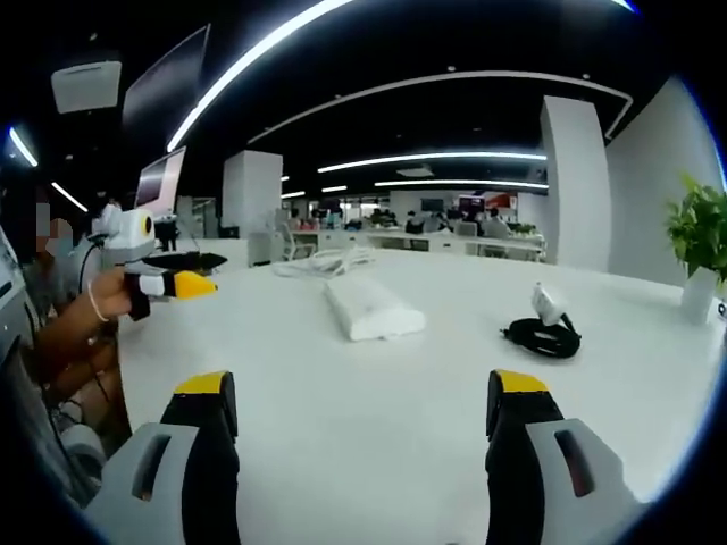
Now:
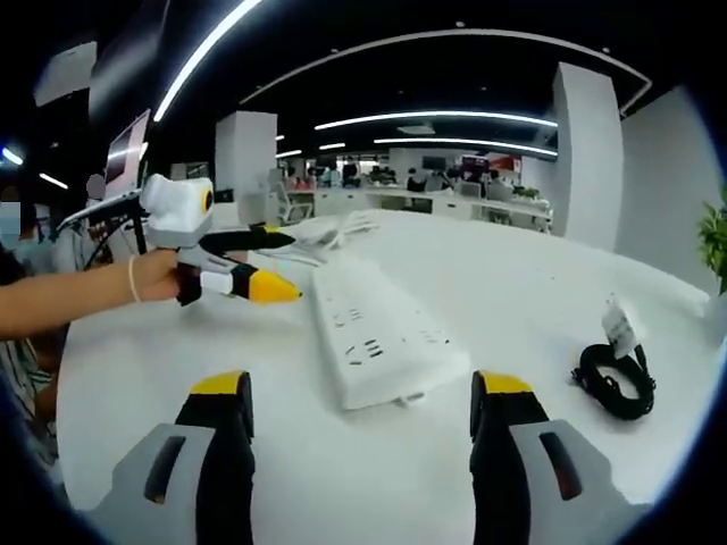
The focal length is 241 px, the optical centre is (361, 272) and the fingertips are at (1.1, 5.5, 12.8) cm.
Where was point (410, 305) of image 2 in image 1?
[403, 312]
